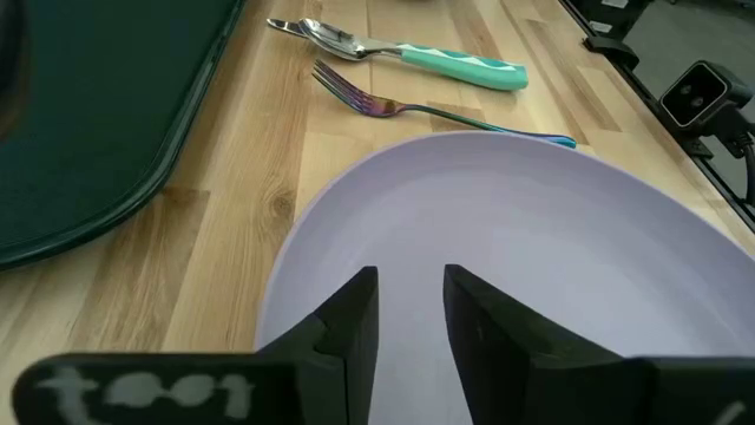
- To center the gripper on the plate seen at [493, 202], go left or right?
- Right
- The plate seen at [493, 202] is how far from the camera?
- 0.229 metres
